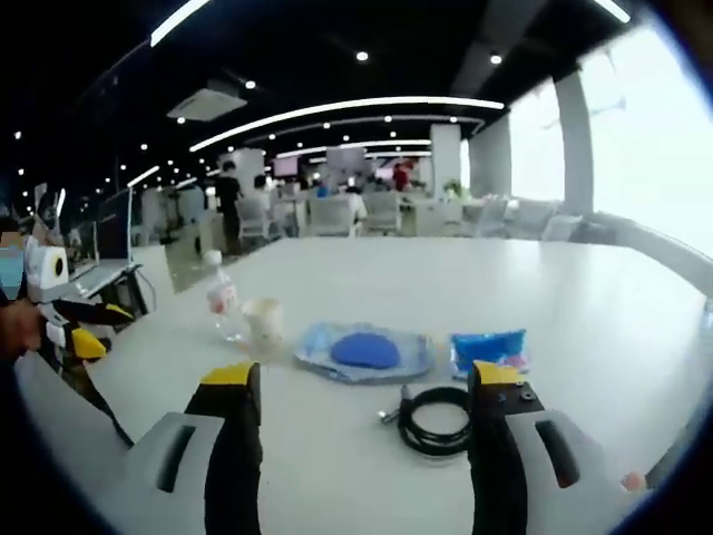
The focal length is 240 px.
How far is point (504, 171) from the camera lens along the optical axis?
3802 mm

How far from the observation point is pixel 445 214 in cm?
307.0

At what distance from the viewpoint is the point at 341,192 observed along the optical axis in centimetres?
335.9

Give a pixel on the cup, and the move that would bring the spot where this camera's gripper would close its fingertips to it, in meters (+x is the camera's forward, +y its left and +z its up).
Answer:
(265, 321), offset (0.230, 0.168, -0.041)

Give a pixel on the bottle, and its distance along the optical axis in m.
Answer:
[222,298], 0.374 m

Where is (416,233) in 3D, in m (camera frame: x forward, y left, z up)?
(3.218, -0.756, 0.408)

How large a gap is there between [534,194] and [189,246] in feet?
20.558

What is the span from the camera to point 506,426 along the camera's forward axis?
0.052m

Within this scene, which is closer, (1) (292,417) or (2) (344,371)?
(1) (292,417)

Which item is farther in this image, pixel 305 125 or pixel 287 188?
pixel 305 125

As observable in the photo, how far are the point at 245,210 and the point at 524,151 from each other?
4.442 meters

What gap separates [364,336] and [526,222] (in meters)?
2.420

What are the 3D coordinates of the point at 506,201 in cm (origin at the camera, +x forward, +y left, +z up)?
(229.5, -166.3, 70.9)

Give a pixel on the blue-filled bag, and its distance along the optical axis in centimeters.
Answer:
(363,352), 35.6 centimeters

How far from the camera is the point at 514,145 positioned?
3.257m

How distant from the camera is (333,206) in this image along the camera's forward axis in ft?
8.612

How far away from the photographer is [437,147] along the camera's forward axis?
5.036 m

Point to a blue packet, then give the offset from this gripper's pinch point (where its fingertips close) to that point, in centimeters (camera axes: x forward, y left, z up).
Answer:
(489, 347), offset (18.6, -18.8, -7.6)

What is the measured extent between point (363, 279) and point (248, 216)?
2730mm

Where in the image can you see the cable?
(436,419)

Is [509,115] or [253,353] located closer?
[253,353]

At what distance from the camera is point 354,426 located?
237 millimetres
